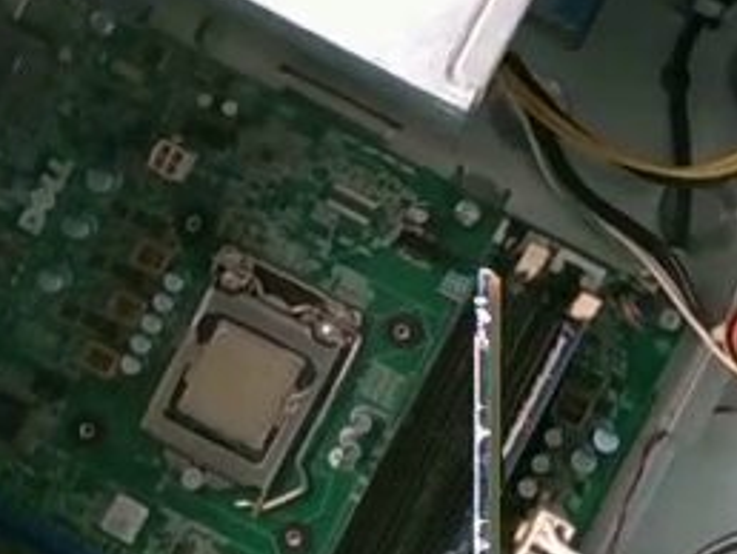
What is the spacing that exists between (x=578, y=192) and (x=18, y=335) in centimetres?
18.4

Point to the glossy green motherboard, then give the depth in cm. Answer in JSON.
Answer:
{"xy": [55, 241], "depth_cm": 36.7}

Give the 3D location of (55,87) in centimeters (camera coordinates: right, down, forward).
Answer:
(-10.0, -6.1, 36.6)

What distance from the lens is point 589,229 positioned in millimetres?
363

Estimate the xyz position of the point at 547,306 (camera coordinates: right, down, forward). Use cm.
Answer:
(5.5, 0.9, 34.7)

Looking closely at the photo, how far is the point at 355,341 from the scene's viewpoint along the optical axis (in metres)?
0.36

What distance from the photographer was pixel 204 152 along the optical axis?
364 mm

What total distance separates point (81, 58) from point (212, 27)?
4.3 cm

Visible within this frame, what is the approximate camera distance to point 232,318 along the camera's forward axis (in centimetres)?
36.2

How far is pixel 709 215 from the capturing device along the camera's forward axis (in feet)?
1.21

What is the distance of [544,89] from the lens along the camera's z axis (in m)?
0.34

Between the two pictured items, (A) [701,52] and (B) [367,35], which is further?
(A) [701,52]

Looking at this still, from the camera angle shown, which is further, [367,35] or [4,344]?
[4,344]

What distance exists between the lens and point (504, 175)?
0.37m

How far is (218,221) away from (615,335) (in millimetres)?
132

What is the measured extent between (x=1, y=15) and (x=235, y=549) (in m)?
0.18

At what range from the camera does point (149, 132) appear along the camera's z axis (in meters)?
0.36
